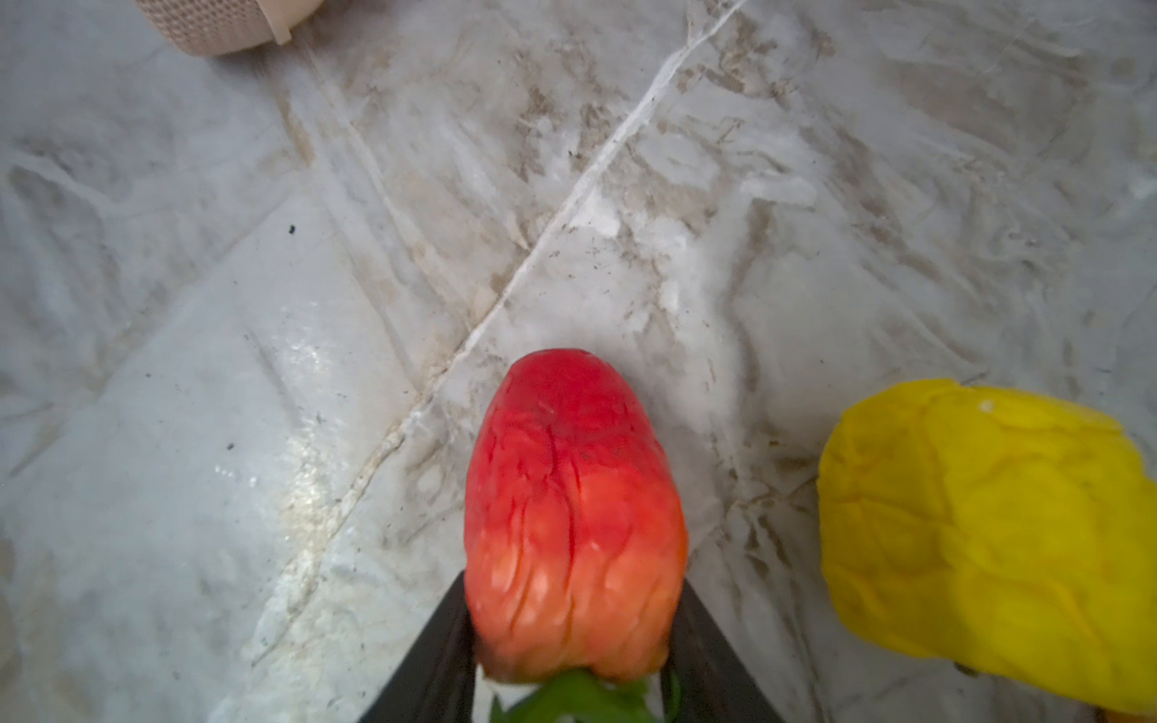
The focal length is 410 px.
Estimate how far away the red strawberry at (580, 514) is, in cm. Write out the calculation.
Real size ≈ 4.3 cm
Edge pixels: (465, 516), (682, 513)
Size in pixels = √((682 − 465)² + (516 − 513)²) = 217 px
Depth = focal length × real size ÷ size in pixels = 410 × 4.3 ÷ 217 = 8.1 cm
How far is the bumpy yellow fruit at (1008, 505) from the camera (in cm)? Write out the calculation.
Real size ≈ 5.8 cm
Edge pixels: (968, 666), (1037, 395)
Size in pixels = √((1037 − 968)² + (666 − 395)²) = 280 px
Depth = focal length × real size ÷ size in pixels = 410 × 5.8 ÷ 280 = 8.5 cm
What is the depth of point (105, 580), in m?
0.113
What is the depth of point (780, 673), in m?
0.122
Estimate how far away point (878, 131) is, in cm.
16.6
